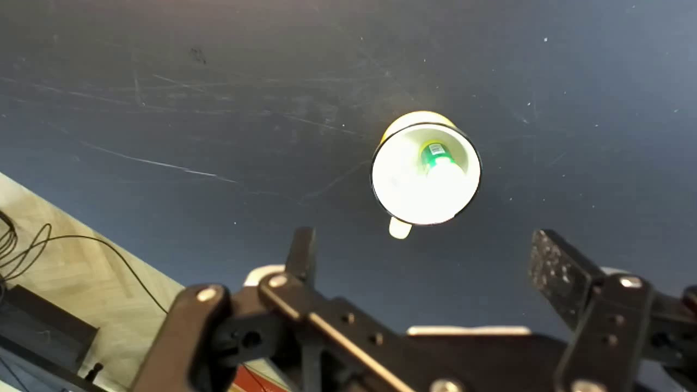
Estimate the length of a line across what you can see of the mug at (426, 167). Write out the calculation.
Physical size ~ 9.3 cm
Endpoints: (373, 189), (474, 148)
Size in the image = sqrt((474 - 373)**2 + (189 - 148)**2) = 109 px
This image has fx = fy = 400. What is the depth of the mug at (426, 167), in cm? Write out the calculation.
Depth = focal length * physical size / size in the image = 400 * 9.3 / 109 = 34.1 cm
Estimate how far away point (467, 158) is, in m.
0.350
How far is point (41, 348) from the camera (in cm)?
154.0
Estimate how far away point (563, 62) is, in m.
0.377
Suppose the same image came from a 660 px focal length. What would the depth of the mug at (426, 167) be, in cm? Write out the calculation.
Depth = focal length * physical size / size in the image = 660 * 9.3 / 109 = 56.3 cm
